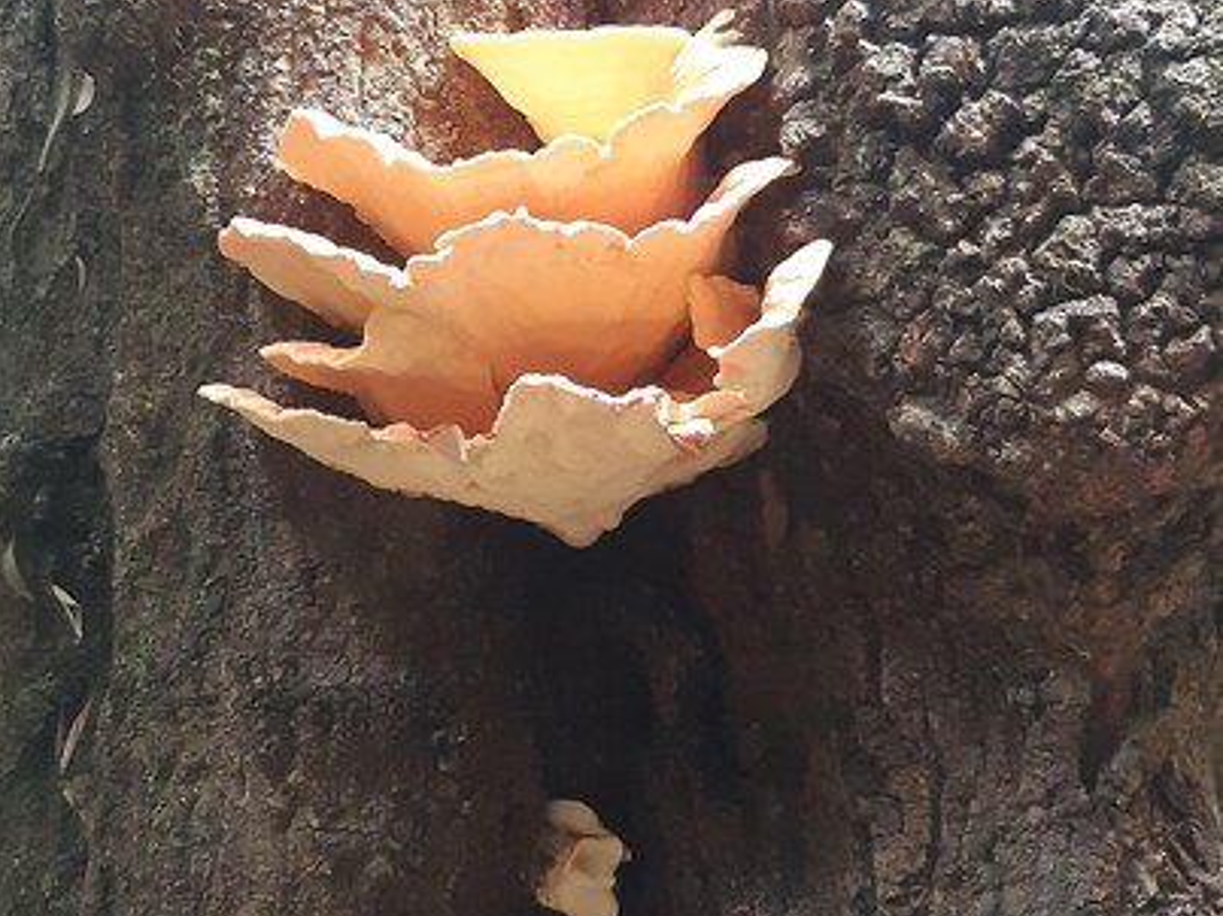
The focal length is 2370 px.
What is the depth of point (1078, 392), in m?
1.07
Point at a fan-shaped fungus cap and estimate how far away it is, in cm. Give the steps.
Pixel: (572, 429)
Edge pixels: (207, 398), (796, 374)
Size in pixels = sqrt((796 - 207)^2 + (398 - 374)^2) = 589 px
Real size: about 26.5 cm
Depth = focal length * real size / size in pixels = 2370 * 26.5 / 589 = 106.6 cm
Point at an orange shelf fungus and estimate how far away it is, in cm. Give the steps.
Pixel: (538, 289)
Edge pixels: (253, 423), (787, 168)
Size in pixels = sqrt((787 - 253)^2 + (423 - 168)^2) = 592 px
Real size: about 27.5 cm
Depth = focal length * real size / size in pixels = 2370 * 27.5 / 592 = 110.1 cm
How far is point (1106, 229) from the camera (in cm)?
108.7
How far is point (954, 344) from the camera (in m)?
1.10
